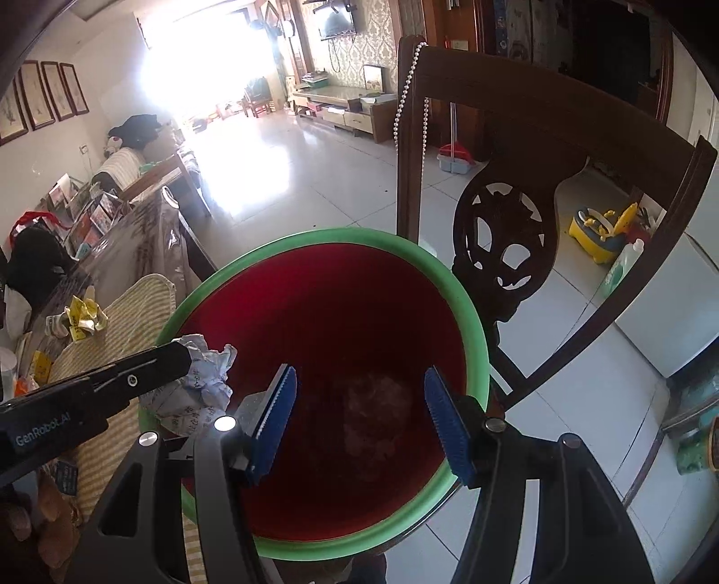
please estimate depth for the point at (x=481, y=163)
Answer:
174.3 cm
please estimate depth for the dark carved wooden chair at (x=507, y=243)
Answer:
33.2 cm
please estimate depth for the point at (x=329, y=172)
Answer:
192.5 cm
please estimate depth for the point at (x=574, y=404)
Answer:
75.6 cm
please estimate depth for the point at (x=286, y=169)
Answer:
210.6 cm
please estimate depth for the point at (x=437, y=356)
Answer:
20.0 cm
